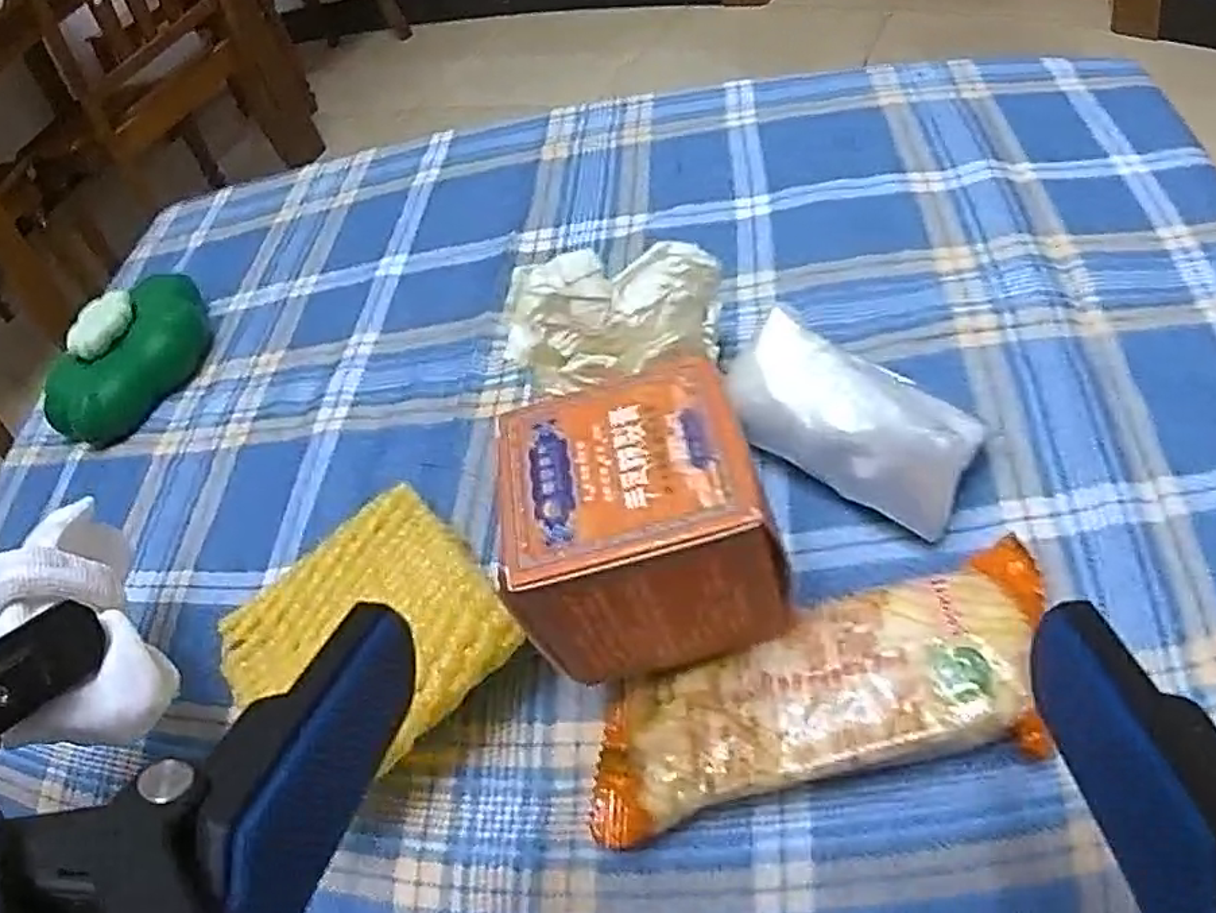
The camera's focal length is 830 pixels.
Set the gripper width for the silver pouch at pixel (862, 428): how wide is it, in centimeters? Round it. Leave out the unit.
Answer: 3
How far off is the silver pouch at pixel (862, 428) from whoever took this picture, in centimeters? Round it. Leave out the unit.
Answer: 20
